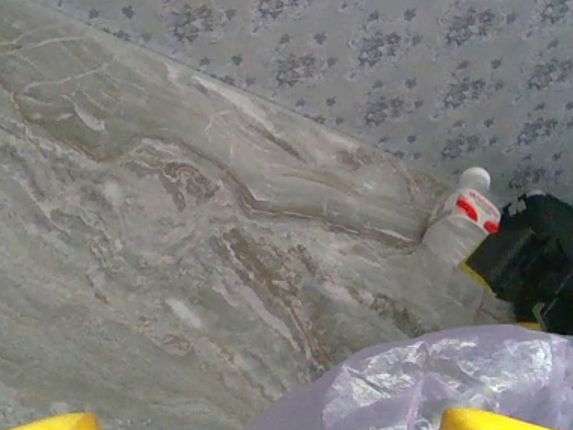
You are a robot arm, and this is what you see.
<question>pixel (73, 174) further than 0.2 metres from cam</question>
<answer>yes</answer>
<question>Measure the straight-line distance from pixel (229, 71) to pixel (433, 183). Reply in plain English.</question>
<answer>Close to 0.275 metres.</answer>
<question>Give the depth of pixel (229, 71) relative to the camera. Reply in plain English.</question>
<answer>Maybe 0.609 metres.</answer>
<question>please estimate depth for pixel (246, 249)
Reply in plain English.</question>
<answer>0.503 metres from the camera.</answer>
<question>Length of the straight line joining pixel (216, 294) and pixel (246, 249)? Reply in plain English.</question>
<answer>Approximately 0.056 metres.</answer>
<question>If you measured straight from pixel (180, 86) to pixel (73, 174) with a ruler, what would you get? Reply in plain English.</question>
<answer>Roughly 0.158 metres.</answer>
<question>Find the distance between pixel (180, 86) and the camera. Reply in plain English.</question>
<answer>I'd say 0.561 metres.</answer>
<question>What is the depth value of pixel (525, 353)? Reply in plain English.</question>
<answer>Maybe 0.161 metres.</answer>
